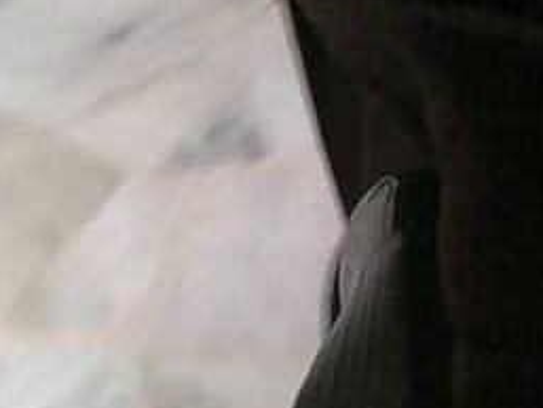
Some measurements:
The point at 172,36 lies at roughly 39.4 inches from the camera.
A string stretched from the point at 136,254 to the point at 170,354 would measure 4.4 inches.
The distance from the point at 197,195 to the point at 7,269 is 7.7 inches.
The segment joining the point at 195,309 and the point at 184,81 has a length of 10.4 inches.
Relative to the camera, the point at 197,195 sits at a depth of 35.4 inches.
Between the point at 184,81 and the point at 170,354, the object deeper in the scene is the point at 184,81.
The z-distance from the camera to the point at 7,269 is 35.7 inches.
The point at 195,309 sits 33.3 inches from the camera.
